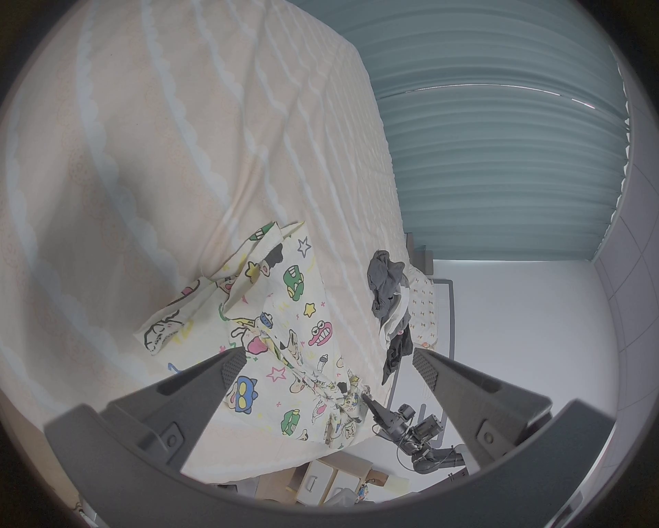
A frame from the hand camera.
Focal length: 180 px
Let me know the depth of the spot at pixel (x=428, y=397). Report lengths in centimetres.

102.0 centimetres

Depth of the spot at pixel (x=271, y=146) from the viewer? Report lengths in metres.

0.197 metres

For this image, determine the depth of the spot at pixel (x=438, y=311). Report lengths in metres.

1.460 metres

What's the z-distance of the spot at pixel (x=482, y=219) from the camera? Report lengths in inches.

50.8 inches

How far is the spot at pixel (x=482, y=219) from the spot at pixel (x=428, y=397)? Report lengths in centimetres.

156.8 centimetres

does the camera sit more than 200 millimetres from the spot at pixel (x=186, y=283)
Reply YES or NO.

NO

